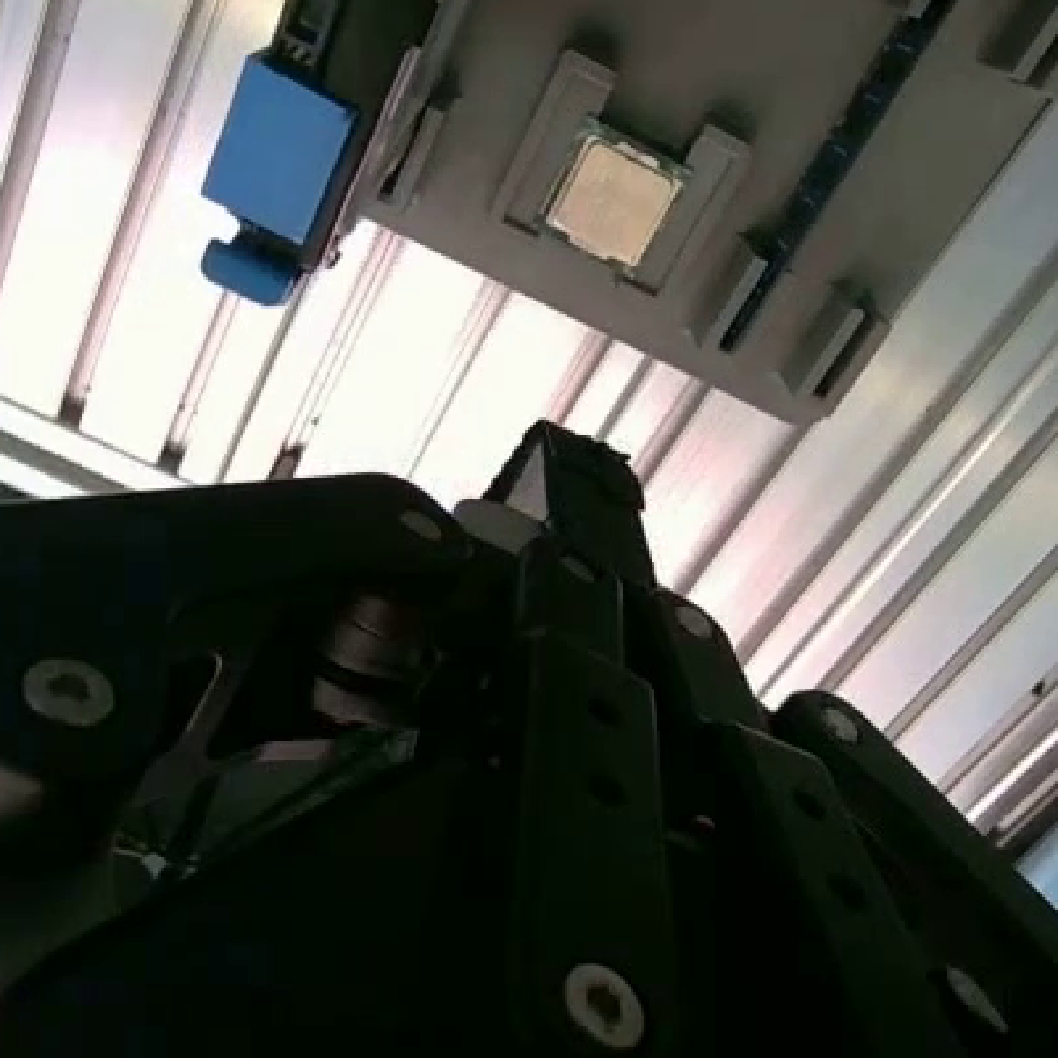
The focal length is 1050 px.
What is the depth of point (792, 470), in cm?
39.1
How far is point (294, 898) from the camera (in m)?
0.070
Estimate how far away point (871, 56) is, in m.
0.310
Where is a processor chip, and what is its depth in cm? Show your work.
Pixel: (613, 199)
Endpoints: (584, 248), (637, 148)
Span in the image = √((637 - 584)² + (248 - 148)²) = 113 px
True span ≈ 3.3 cm
Distance from the camera = focal length · true span / span in the image = 1050 · 3.3 / 113 = 30.7 cm
